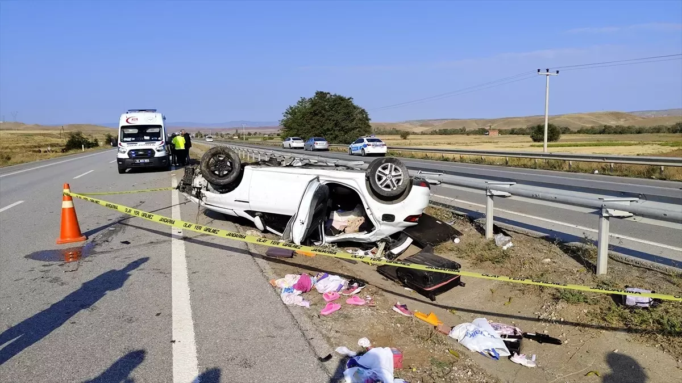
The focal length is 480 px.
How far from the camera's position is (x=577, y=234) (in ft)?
23.0

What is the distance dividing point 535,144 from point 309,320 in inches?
2215

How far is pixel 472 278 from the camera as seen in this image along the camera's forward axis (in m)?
5.73

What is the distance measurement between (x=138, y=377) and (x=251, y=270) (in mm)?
2461

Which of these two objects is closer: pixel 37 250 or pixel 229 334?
pixel 229 334

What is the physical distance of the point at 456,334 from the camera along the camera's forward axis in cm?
421

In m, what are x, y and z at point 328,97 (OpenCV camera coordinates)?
(-1.68, -12.93, 65.88)

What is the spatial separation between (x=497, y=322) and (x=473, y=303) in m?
0.49

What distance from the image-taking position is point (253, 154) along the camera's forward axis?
2077 cm

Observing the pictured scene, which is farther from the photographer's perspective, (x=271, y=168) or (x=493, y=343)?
(x=271, y=168)

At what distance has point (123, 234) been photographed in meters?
7.64

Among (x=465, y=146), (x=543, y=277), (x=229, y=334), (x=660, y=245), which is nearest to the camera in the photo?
(x=229, y=334)

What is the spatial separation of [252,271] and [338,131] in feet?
194

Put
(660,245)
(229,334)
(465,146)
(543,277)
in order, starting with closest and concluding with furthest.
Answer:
(229,334) → (543,277) → (660,245) → (465,146)

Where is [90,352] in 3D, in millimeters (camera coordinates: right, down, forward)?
(-1895, 1222, 3617)

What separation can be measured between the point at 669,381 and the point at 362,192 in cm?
381

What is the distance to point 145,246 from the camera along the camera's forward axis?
680cm

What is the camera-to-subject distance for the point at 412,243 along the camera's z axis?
6758 mm

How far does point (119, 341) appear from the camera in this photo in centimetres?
380

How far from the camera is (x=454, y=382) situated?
10.9 feet

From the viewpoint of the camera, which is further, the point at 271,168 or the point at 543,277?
the point at 271,168

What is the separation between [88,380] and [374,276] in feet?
11.3

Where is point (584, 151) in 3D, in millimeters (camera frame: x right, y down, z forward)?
(20271, -3359, 39781)
